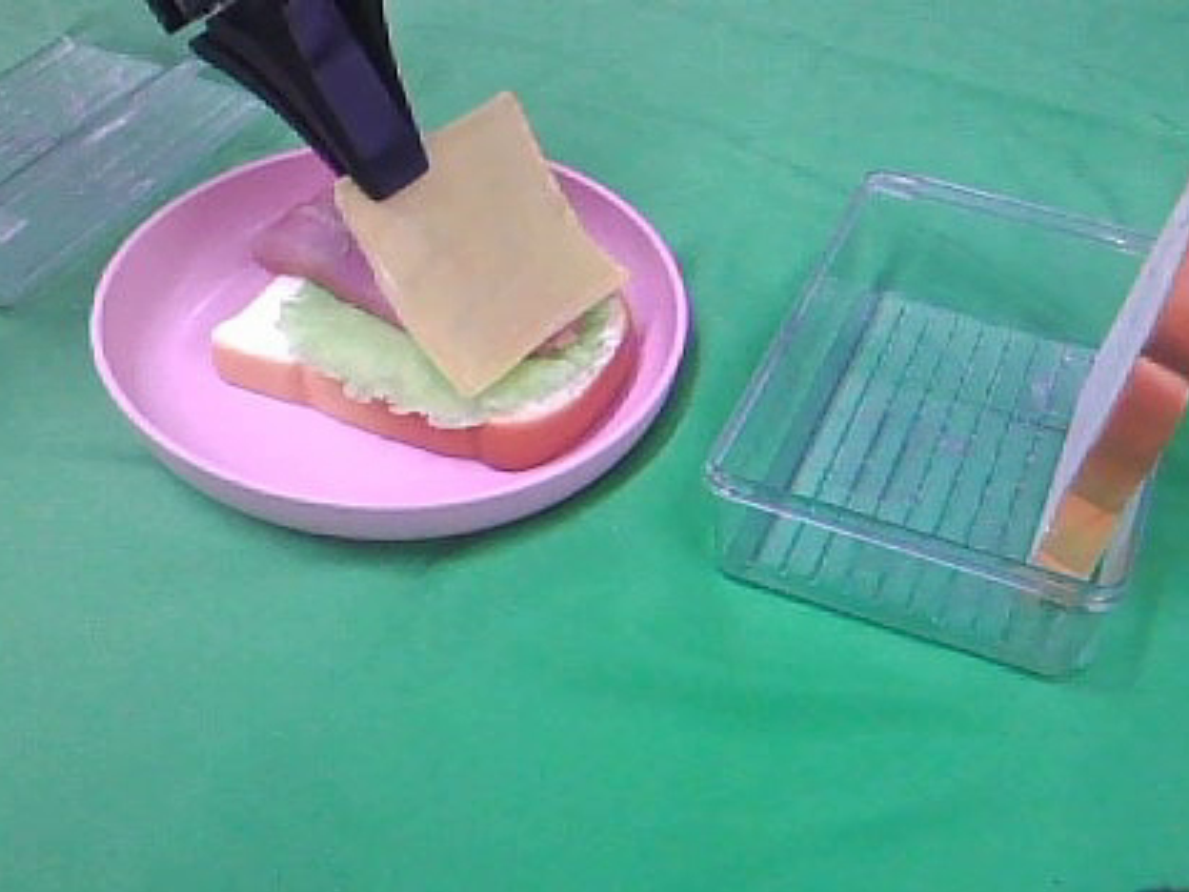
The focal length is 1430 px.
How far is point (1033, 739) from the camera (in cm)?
43.5
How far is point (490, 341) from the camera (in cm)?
48.7
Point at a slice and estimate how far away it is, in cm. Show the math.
Pixel: (295, 344)
Edges: (216, 364), (622, 386)
Span in pixels = sqrt((622 - 216)^2 + (386 - 364)^2) = 407 px
Actual span: about 14.3 cm
Depth = focal length * actual span / span in pixels = 1430 * 14.3 / 407 = 50.2 cm
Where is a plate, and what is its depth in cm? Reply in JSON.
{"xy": [284, 464], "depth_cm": 48.8}
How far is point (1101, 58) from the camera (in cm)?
71.3
